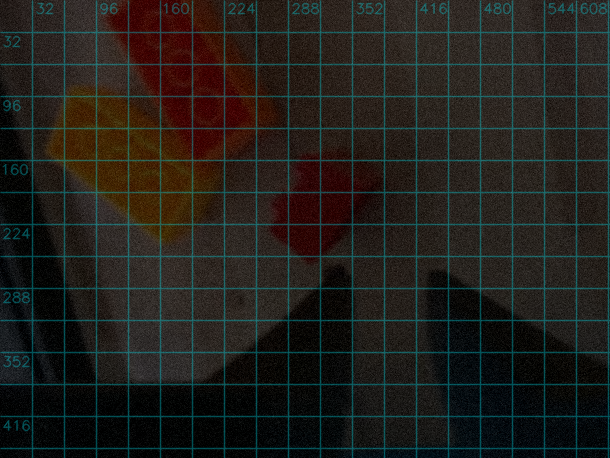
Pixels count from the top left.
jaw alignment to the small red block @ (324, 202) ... left 0.019m and up 0.007m
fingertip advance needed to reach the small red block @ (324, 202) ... 0.042m
